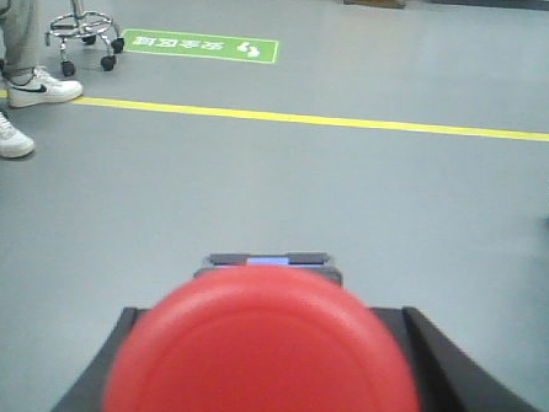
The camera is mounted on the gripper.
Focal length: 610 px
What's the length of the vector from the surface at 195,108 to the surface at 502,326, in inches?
about 54.5 in
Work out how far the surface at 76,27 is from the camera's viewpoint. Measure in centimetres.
about 258.4 cm
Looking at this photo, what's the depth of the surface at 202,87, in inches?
about 98.6 in
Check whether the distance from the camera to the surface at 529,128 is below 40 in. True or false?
false
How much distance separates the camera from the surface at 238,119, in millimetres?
about 2299 mm
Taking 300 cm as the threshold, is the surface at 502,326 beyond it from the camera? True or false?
false
